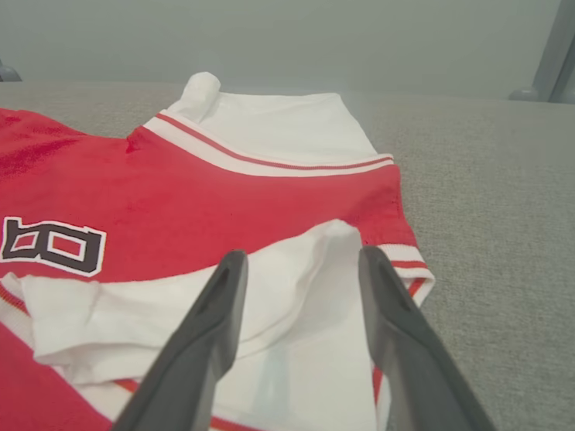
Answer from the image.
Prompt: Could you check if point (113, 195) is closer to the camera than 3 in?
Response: no

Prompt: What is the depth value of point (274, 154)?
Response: approximately 9.1 in

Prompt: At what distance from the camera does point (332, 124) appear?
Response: approximately 10.3 in

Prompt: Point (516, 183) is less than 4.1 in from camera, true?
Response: no

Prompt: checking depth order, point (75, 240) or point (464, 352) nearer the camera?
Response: point (464, 352)

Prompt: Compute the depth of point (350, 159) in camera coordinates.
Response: approximately 8.8 in

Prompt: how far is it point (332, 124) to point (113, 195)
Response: approximately 5.7 in

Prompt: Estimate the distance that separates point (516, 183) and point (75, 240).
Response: approximately 9.4 in

